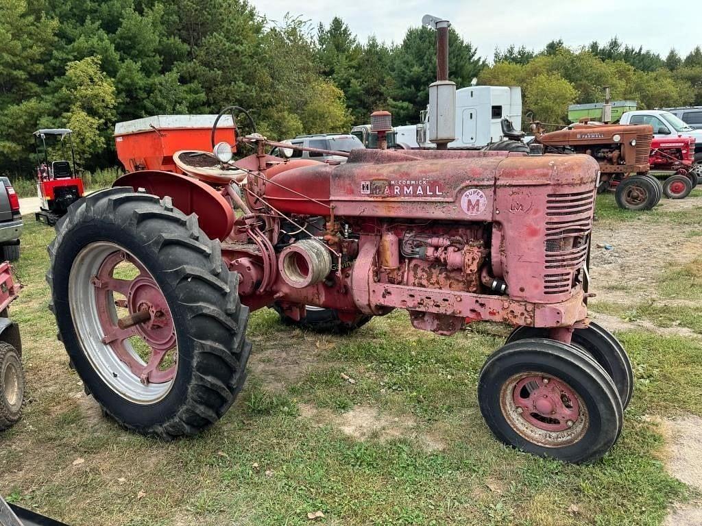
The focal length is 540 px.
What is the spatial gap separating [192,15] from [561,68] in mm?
25775

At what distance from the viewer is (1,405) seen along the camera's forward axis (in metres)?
3.09

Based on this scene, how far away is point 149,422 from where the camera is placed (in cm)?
297

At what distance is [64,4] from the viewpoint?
981 inches

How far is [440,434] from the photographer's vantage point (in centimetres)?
304

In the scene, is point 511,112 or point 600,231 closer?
point 600,231

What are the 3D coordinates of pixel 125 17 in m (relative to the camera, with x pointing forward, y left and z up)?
(24.72, 10.40, 11.32)

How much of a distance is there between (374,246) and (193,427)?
144 centimetres

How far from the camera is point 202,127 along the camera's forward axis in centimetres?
1356

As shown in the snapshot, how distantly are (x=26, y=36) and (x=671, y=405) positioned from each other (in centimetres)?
2683

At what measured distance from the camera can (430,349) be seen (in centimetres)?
423

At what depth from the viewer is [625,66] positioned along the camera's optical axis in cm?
4084

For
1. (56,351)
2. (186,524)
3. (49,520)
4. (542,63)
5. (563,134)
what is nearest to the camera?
(49,520)

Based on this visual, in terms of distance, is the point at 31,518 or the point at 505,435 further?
the point at 505,435

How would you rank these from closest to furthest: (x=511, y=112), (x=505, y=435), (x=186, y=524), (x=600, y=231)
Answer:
(x=186, y=524)
(x=505, y=435)
(x=600, y=231)
(x=511, y=112)

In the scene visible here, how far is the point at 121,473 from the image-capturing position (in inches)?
109

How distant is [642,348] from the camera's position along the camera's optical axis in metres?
4.10

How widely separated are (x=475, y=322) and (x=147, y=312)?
2.79m

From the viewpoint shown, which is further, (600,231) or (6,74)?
(6,74)

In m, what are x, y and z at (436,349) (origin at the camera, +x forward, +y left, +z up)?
(4.21, -0.67, -0.68)

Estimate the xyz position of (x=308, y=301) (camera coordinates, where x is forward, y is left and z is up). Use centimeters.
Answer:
(366, 29, -26)

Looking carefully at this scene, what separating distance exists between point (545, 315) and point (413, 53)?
116ft

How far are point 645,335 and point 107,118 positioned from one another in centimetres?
2352
